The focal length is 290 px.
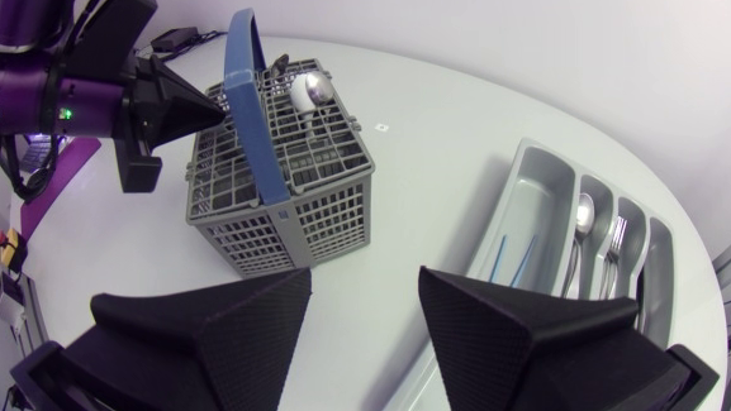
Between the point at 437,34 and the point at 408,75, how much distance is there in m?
0.12

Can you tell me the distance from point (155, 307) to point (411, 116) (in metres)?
0.44

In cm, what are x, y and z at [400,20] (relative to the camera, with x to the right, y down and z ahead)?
(7.7, -40.2, 53.1)

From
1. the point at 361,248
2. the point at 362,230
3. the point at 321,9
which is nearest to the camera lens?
the point at 362,230

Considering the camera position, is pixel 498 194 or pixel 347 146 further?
pixel 498 194

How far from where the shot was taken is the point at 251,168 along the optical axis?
0.17m

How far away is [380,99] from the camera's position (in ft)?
1.56

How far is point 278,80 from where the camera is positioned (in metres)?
0.30

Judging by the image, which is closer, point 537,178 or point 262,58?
point 262,58

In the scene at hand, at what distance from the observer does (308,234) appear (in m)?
0.24

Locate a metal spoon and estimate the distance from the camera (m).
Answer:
(583, 219), 0.288 m

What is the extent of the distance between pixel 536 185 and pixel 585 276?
0.14 meters

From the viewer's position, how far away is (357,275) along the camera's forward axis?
28.6 centimetres

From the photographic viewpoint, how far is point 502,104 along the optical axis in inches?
18.50

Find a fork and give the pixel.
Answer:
(615, 244)

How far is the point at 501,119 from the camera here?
0.44 m

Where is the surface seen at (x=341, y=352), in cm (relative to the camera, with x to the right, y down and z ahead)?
(-2.2, 13.5, 23.9)

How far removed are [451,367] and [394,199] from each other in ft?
0.87

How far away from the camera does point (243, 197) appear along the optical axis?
200mm
